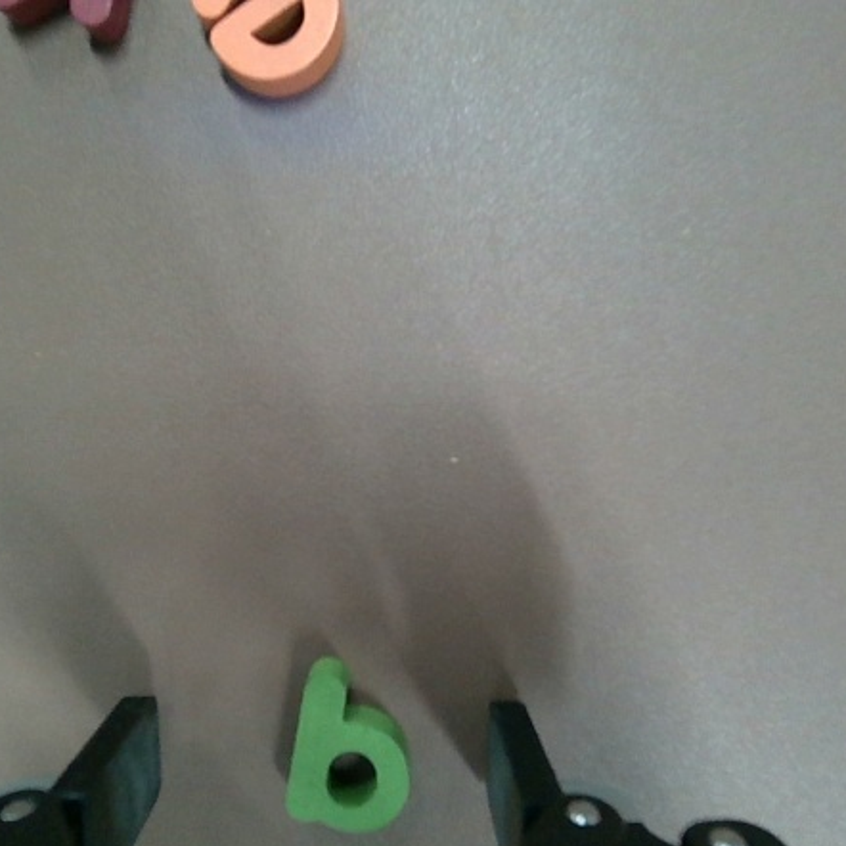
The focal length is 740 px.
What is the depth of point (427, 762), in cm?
15.4
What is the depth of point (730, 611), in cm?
14.5
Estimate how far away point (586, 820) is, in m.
0.108
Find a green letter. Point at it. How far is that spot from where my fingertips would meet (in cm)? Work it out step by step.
Where the fingertips would meet: at (329, 732), depth ≈ 16.4 cm
Green letter: at (343, 749), depth ≈ 14.7 cm
Forward = object depth - fingertip depth = 14.7 - 16.4 = -1.7 cm
Right of the fingertips ≈ 0.4 cm
Down from the fingertips ≈ -0.3 cm
Straight-line distance = √(forward² + right² + down²) = √((-1.7)² + 0.4² + (-0.3)²) = 1.8 cm
